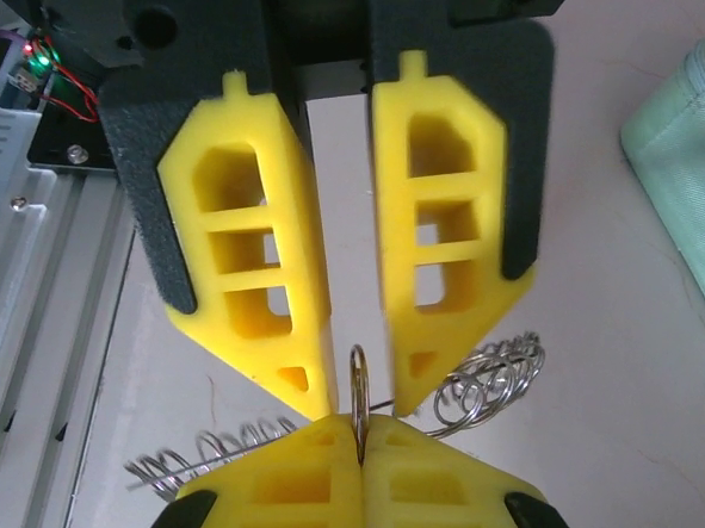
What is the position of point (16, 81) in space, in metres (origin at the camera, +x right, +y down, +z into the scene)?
(-0.239, -0.130, 0.333)

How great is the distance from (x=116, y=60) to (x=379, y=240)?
2.43 inches

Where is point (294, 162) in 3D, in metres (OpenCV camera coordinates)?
(-0.010, -0.017, 0.079)

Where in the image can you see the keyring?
(490, 379)

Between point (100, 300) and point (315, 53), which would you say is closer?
point (315, 53)

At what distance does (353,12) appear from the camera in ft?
0.274

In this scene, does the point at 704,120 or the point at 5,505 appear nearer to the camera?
the point at 5,505

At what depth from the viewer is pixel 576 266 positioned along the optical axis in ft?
1.157

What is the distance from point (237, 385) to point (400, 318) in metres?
0.227

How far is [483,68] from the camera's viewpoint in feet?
0.231

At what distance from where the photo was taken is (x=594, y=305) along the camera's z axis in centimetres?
34.0

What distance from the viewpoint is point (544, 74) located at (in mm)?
71

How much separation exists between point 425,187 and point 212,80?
0.037 metres

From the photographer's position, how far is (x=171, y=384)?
11.10 inches

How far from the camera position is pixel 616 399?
31.1cm

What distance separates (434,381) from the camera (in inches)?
3.48

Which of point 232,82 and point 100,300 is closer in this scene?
point 232,82
